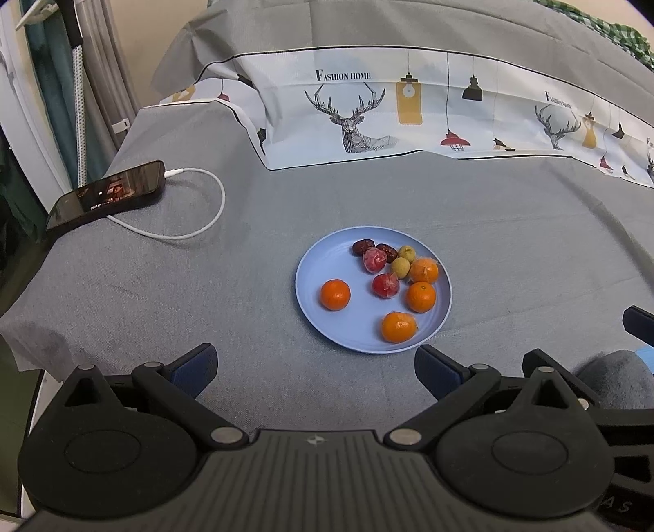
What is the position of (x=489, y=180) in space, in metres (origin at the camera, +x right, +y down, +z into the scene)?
(0.353, -0.191, 0.538)

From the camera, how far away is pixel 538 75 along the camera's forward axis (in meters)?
0.51

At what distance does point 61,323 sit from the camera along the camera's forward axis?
19.1 cm

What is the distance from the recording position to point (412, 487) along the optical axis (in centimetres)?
4.4

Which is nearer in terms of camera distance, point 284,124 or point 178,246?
point 178,246

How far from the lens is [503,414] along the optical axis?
61 mm

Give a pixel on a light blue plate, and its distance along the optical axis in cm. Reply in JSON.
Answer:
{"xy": [314, 270], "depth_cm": 39.9}

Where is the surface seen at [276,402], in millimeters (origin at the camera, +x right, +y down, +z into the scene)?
(-44, 133, 293)

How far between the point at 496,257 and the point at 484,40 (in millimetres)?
550

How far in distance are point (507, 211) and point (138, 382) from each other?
59.0 centimetres

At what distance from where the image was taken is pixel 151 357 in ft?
0.72

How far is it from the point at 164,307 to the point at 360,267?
0.26 meters

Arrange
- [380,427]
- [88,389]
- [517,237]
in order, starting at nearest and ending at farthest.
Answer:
[88,389], [380,427], [517,237]

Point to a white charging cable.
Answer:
(223, 197)

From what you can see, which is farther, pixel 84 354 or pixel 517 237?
pixel 517 237

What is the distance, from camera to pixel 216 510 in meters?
0.04

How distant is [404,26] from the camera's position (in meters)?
0.50

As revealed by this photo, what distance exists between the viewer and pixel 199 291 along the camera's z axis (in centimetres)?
28.8

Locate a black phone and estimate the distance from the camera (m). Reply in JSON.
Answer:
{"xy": [106, 198], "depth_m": 0.271}

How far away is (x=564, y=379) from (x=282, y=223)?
43.4cm
